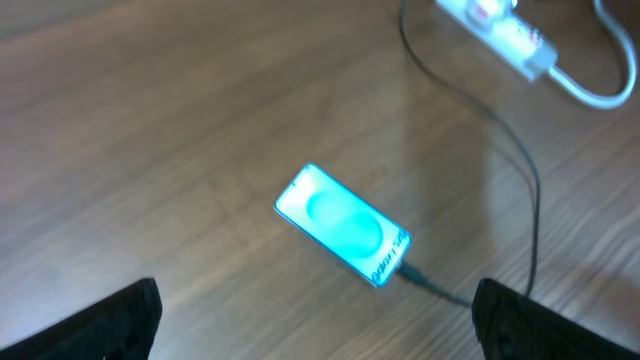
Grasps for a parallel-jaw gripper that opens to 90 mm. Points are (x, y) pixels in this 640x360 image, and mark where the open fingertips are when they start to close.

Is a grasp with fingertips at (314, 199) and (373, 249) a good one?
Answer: No

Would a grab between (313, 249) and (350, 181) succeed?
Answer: Yes

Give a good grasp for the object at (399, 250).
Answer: [[326, 261], [371, 198]]

